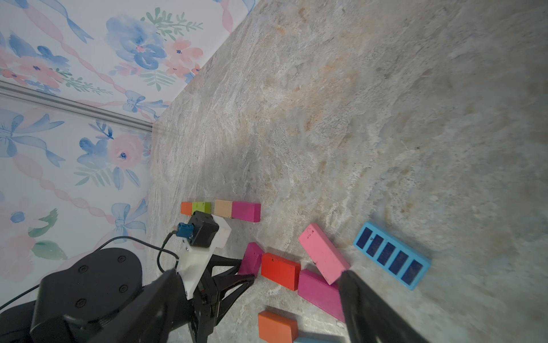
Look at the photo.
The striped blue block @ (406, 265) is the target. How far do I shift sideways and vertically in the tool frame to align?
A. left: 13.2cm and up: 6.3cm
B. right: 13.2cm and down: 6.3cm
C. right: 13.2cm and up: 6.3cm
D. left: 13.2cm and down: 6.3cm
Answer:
B.
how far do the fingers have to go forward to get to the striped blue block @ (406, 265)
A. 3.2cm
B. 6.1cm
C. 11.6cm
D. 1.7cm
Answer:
B.
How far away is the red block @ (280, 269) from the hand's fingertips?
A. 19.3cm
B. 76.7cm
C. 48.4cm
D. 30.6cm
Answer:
A.
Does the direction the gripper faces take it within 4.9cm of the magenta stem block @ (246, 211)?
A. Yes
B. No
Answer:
B.
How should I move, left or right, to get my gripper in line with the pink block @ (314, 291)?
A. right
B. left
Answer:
A.
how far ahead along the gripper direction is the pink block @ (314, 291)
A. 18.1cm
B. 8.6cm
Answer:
B.
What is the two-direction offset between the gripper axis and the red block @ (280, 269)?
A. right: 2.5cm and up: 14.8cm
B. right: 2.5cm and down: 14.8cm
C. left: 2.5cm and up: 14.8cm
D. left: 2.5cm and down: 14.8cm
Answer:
B.
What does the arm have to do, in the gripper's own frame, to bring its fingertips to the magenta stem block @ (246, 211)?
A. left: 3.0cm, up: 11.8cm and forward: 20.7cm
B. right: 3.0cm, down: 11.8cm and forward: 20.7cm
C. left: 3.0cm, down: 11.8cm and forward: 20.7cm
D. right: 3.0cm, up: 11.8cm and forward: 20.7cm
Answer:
C.
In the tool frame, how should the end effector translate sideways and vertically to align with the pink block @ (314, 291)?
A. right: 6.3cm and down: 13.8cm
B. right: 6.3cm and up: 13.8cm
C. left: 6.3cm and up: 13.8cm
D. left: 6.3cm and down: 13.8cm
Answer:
A.
